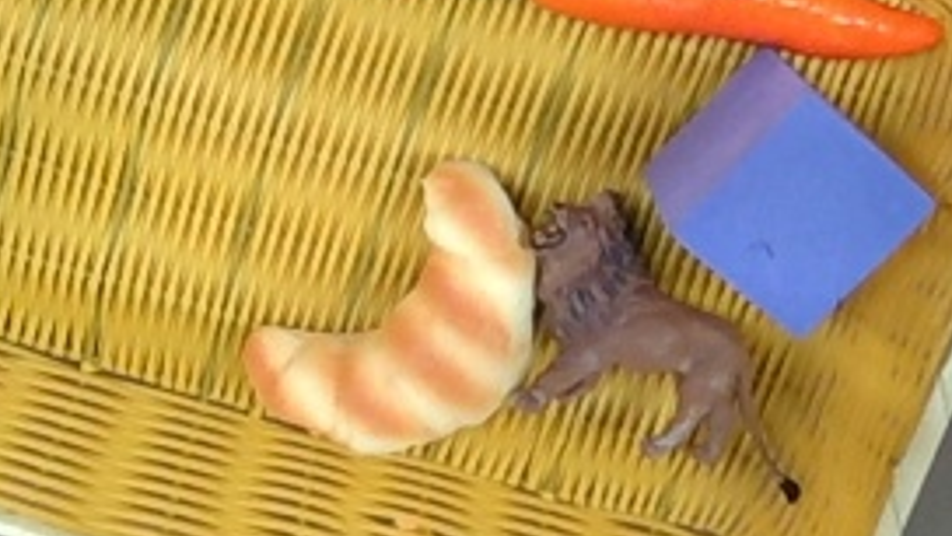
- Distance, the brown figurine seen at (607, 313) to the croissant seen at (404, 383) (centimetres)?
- 7.4 cm
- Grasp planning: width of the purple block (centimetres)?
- 7.8 cm
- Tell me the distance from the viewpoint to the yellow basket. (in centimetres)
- 47.8 cm
